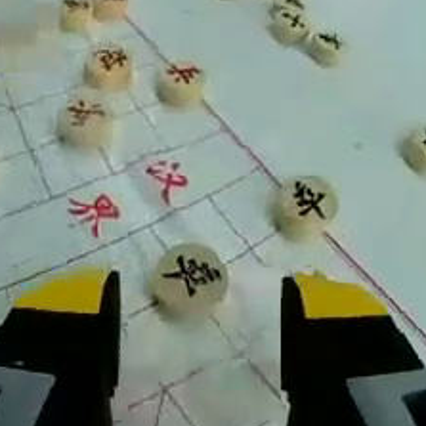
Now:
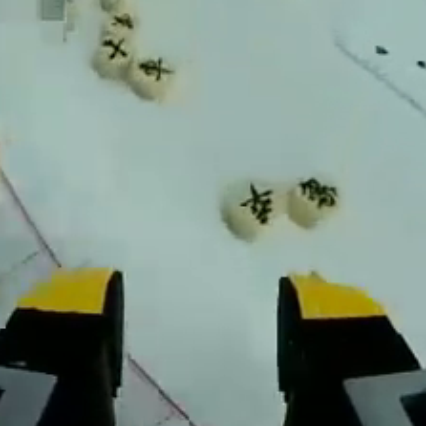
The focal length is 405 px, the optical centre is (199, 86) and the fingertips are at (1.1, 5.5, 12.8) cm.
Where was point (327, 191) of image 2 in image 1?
out of view
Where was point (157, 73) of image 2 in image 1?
[335, 44]
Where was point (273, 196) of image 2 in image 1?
out of view
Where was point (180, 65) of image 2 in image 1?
[347, 42]
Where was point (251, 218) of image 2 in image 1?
out of view
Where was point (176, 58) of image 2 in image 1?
[339, 38]
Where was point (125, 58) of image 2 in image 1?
[303, 29]
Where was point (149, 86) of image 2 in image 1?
[328, 53]
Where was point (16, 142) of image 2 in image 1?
[214, 80]
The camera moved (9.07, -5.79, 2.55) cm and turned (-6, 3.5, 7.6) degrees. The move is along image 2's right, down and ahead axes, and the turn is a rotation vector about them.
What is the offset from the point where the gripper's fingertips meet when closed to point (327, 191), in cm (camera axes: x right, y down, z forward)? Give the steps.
In image 1: out of view, so can't triangulate
Estimated depth ≈ 17.9 cm
Right of the camera ≈ 6.0 cm
Down from the camera ≈ 5.0 cm
Offset = (right, down, depth) - fingertips = (6.0, 5.0, 17.9) - (1.1, 5.5, 12.8) = (4.9, -0.5, 5.1) cm
Between the fingers? no
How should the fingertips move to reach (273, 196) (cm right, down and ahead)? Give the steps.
In image 1: out of view, so can't triangulate
Estimated depth ≈ 18.9 cm
Right of the camera ≈ 3.6 cm
Down from the camera ≈ 5.4 cm
Offset = (right, down, depth) - fingertips = (3.6, 5.4, 18.9) - (1.1, 5.5, 12.8) = (2.5, -0.1, 6.1) cm
Between the fingers? no
